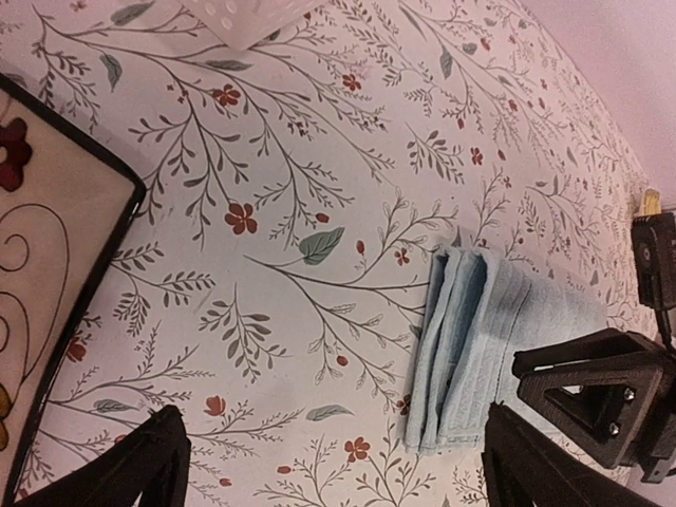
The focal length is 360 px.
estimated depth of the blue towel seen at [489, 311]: 248 mm.
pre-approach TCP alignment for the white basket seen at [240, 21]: 60 mm to the left, then 133 mm up.
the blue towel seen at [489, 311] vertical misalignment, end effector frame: 61 mm down.
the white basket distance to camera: 188 mm.
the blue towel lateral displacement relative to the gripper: 114 mm to the right.
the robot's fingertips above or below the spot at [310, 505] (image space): Above.
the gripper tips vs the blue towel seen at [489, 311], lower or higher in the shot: Lower.
